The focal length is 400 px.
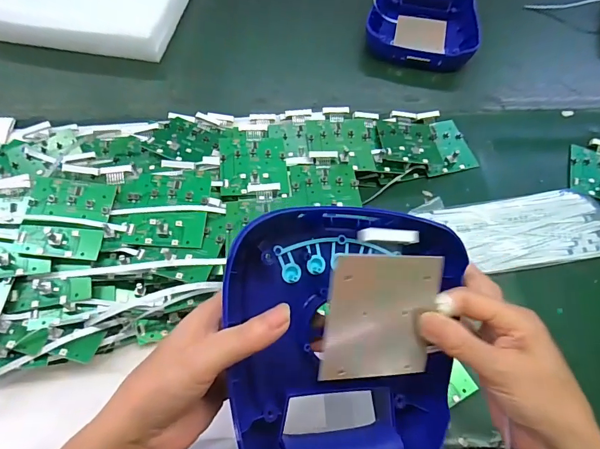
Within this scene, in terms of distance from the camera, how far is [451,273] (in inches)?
11.30

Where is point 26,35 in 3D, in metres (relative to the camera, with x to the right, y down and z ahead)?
(-0.418, -0.291, 0.597)

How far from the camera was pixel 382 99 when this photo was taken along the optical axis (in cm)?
58.3

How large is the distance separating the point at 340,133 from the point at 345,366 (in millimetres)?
319

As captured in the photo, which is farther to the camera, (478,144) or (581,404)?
(478,144)

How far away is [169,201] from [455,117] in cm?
40.8

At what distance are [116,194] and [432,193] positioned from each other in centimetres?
36.4

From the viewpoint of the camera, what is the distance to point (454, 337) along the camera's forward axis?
248mm

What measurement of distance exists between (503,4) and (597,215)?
0.817 metres

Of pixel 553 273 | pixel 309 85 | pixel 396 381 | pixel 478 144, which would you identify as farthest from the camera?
pixel 309 85

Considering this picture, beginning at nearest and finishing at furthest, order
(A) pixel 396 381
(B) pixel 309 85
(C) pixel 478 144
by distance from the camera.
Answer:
(A) pixel 396 381
(C) pixel 478 144
(B) pixel 309 85

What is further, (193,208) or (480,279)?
(193,208)

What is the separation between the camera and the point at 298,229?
0.915ft

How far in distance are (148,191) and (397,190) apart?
0.291 metres

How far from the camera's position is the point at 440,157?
1.677ft

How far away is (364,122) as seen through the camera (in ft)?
1.677

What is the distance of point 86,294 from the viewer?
0.369 m

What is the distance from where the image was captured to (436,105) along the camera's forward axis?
570 millimetres

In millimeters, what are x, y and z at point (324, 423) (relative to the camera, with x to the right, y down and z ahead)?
(23, 182, 364)

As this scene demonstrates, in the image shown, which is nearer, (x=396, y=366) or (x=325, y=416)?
(x=396, y=366)

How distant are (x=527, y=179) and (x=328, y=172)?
0.263 meters

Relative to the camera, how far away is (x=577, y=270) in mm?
453

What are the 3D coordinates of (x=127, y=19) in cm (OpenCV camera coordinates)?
(-29.3, -34.7, 66.1)
